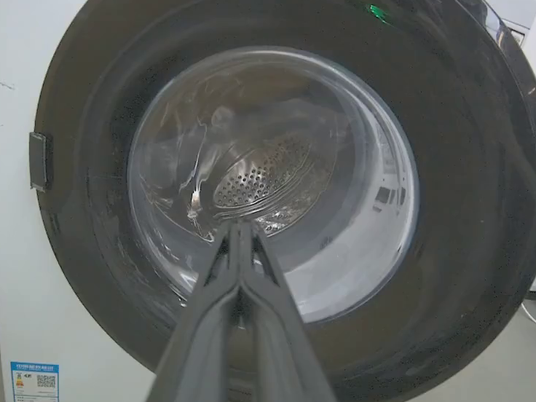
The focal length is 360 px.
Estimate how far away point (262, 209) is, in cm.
51.2
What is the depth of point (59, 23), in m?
0.354
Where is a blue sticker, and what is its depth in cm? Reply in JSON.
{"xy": [36, 376], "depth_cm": 53.5}
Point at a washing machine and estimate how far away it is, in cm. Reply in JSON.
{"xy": [298, 94], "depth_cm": 42.8}
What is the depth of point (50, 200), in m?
0.393
